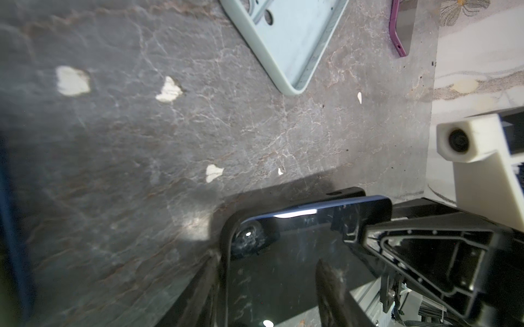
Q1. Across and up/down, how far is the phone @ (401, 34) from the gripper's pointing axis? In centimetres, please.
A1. Right 18.5 centimetres / up 12.1 centimetres

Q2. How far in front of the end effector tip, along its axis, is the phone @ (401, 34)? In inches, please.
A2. 9.2 inches

